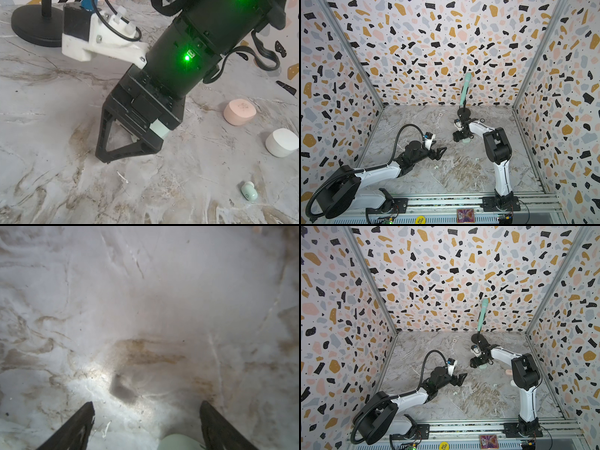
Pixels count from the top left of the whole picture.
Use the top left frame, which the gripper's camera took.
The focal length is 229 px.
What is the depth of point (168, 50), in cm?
20.3
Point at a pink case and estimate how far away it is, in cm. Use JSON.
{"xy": [239, 111], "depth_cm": 39.1}
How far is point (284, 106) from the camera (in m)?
0.50
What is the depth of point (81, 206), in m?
0.24
